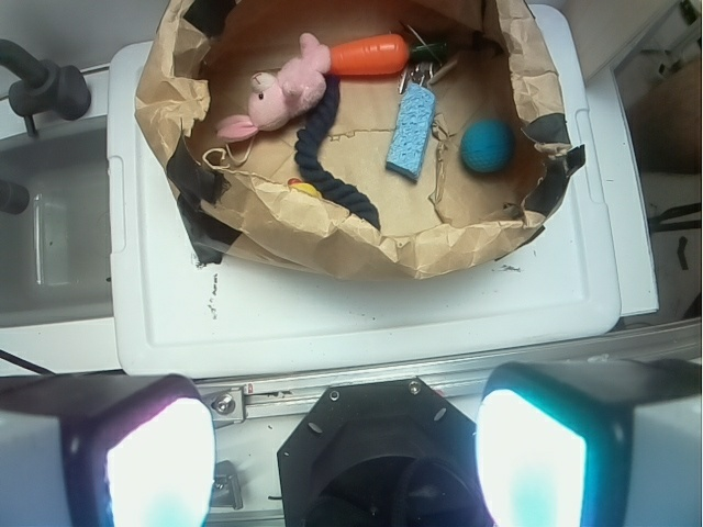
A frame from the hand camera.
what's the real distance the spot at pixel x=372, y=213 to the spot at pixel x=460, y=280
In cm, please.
9.1 centimeters

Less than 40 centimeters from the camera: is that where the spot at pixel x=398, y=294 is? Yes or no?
Yes

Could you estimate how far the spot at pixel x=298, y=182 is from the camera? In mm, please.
287 millimeters

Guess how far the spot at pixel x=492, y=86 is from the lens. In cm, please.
28.1 centimeters

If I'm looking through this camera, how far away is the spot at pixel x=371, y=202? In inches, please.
11.4 inches

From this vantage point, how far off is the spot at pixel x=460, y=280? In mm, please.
294 millimeters

